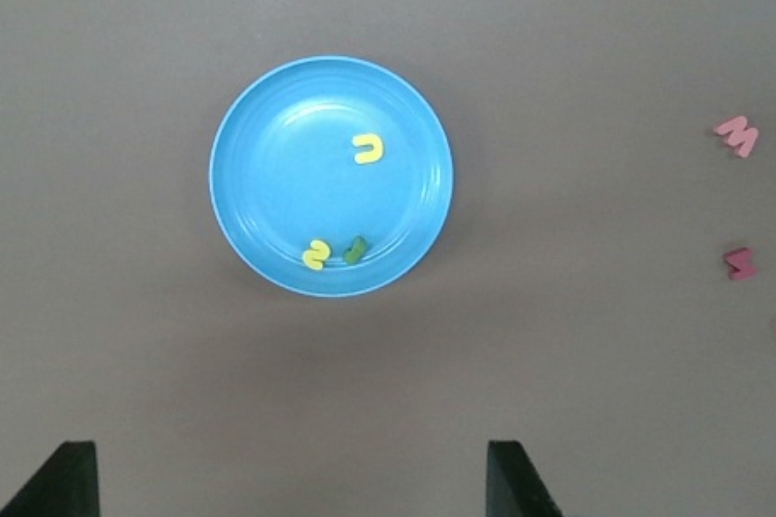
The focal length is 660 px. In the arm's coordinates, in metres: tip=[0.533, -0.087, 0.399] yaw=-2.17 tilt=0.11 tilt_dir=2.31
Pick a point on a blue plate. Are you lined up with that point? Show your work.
Blue plate: at (290, 188)
Where the gripper would land: (335, 187)
Gap right in the picture ≈ -0.037 m
Gap up in the picture ≈ 0.000 m
Picture right, in the arm's axes = (cos(yaw), sin(yaw)) = (cos(-2.17), sin(-2.17)) = (-0.564, -0.826)
Picture up, in the arm's axes = (-sin(yaw), cos(yaw)) = (0.826, -0.564)
Move = gap right * picture right + gap up * picture up = -0.037 * (-0.564, -0.826) + 0.000 * (0.826, -0.564) = (0.021, 0.031) m
Goal = tip + move = (0.533, -0.087) + (0.021, 0.031) = (0.554, -0.056) m
Length of the move = sqrt(0.021^2 + 0.031^2) = 0.037 m
Lined up (within 0.02 m)? 0.037 >= 0.02, so no
